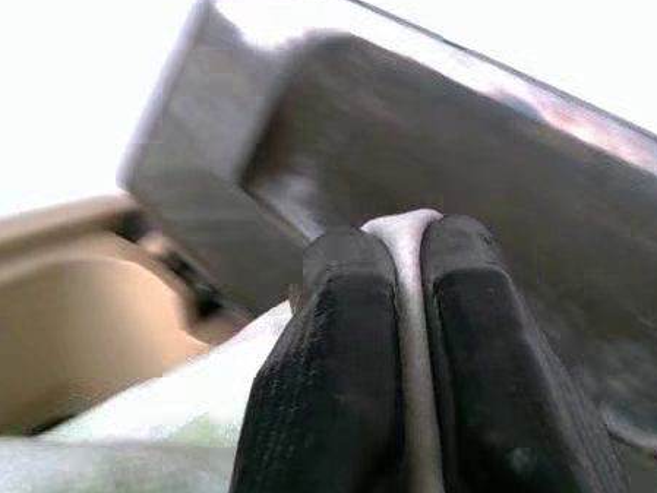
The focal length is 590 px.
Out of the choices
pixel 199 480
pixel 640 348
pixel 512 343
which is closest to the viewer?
pixel 512 343

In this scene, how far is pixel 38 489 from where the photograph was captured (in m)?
0.076

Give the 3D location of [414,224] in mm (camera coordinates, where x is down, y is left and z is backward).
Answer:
(-4, -14, -95)

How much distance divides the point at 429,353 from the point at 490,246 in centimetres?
2.2

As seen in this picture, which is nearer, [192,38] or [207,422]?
[207,422]

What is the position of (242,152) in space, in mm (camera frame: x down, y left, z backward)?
(-43, 39, -269)

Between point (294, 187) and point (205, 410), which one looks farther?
point (294, 187)

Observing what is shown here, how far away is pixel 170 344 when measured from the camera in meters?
0.273

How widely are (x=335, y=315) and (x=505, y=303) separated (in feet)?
0.062

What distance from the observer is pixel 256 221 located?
0.893 feet

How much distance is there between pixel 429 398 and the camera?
6.6cm

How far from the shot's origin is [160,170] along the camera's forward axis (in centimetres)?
27.9

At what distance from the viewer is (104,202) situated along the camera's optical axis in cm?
29.7

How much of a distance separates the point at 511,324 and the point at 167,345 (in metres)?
0.232

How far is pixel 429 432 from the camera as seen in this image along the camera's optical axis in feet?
0.212

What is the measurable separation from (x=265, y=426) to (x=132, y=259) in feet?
0.754

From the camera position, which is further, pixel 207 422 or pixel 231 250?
pixel 231 250

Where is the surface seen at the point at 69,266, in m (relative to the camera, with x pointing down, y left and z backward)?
(0.008, 0.110, -0.259)

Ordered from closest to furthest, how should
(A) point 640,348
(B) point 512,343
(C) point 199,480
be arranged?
1. (B) point 512,343
2. (C) point 199,480
3. (A) point 640,348

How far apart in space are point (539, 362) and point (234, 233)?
0.225 m

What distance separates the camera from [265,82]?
0.860 ft

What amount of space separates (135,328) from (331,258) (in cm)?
21.6

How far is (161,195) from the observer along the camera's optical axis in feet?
0.927
